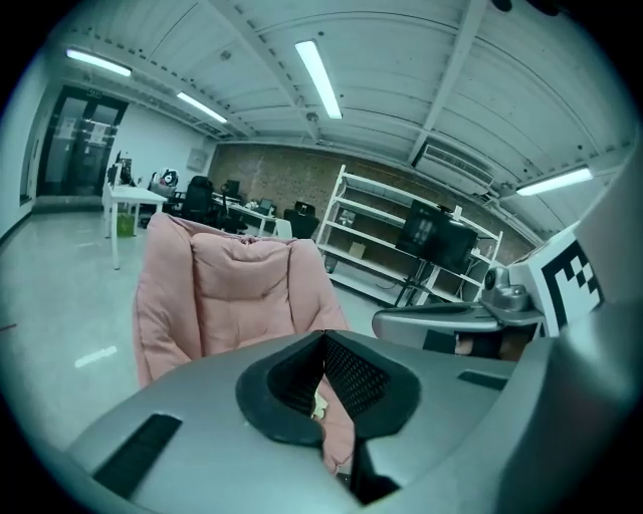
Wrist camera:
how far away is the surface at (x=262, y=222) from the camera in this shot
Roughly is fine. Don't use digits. Two hundred eighty-two centimetres.
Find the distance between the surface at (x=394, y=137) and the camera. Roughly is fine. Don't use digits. Two hundred sixteen centimetres.
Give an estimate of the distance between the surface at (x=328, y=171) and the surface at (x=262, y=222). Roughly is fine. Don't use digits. One hundred seventy-seven centimetres.
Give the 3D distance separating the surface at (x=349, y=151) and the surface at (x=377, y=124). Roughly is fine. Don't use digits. Eighty-three centimetres.
